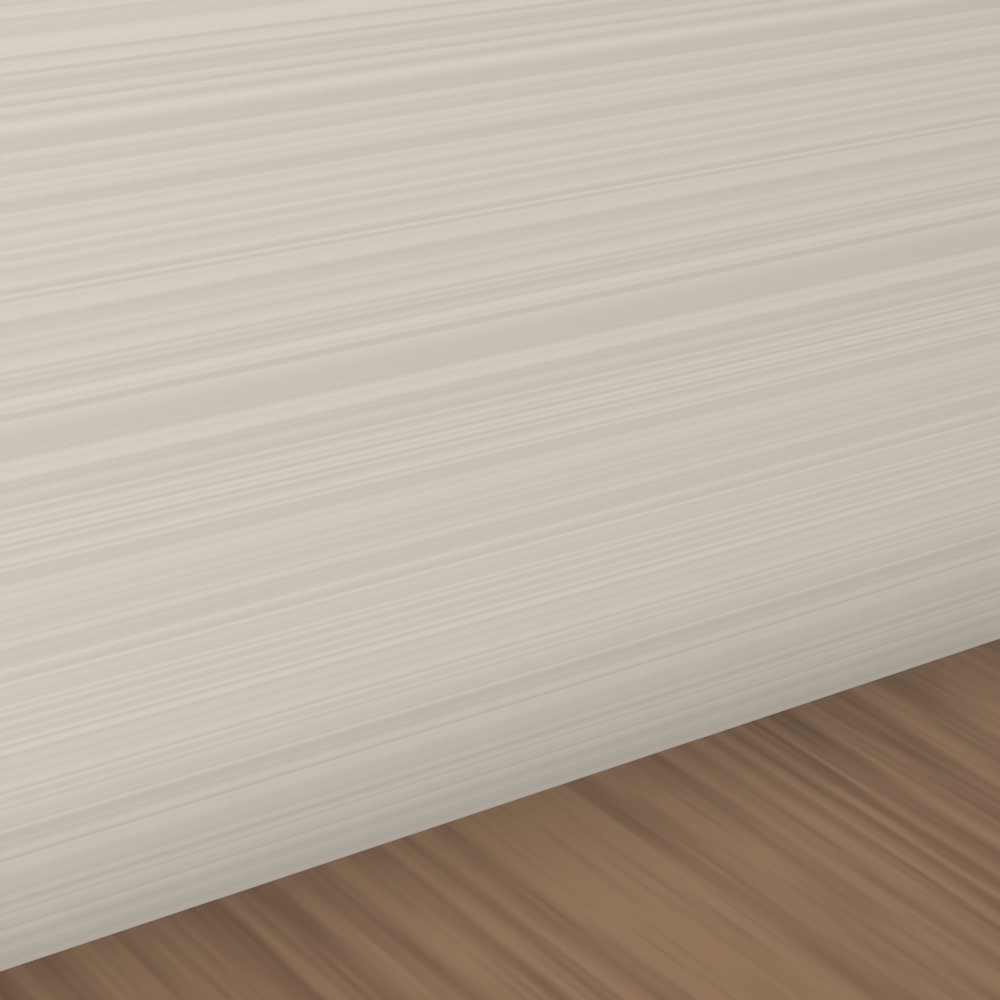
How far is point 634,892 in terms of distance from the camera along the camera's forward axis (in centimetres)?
47.7

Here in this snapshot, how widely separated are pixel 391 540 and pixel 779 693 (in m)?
0.104

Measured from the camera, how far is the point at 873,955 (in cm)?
46.1

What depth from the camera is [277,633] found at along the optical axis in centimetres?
46.0

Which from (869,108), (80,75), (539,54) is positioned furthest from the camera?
(869,108)

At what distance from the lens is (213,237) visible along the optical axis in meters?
0.428

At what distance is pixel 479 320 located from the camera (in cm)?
46.6

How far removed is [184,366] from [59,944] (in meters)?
0.094

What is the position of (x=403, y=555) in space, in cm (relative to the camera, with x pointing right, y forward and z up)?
(-1.6, 47.1, -0.9)

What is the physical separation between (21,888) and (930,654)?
0.657 feet

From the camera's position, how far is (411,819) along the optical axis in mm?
491

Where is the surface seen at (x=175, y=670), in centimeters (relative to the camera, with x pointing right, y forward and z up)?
(-5.0, 44.9, -2.6)

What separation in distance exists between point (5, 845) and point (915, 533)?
0.195 metres

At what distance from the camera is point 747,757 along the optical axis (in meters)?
0.524

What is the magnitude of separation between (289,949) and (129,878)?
27 mm

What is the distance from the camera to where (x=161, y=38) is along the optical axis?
41.2cm

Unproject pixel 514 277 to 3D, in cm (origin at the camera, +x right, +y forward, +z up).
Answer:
(0.2, 46.7, 3.6)

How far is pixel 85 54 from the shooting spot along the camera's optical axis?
405mm

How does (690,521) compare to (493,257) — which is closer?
(493,257)

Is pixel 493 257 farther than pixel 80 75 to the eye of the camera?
Yes

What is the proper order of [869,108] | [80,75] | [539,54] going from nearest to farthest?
1. [80,75]
2. [539,54]
3. [869,108]

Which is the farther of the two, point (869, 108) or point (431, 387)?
point (869, 108)

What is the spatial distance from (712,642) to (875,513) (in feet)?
0.140
